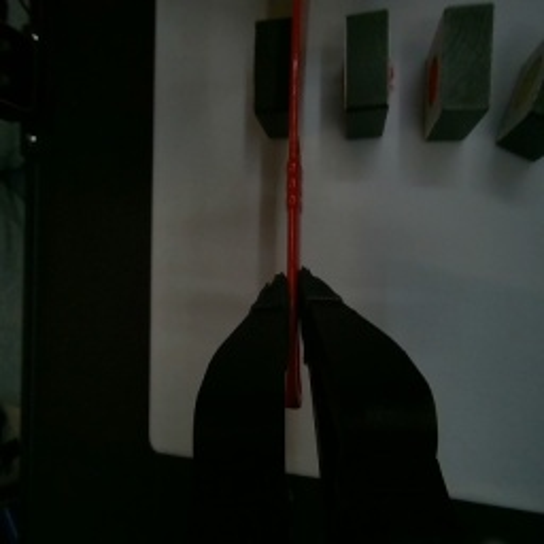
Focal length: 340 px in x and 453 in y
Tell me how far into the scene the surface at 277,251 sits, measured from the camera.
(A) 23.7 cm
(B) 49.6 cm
A
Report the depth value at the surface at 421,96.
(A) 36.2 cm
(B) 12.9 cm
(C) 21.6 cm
C
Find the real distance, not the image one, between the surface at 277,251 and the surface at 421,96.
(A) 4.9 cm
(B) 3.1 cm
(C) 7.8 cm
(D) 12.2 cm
D
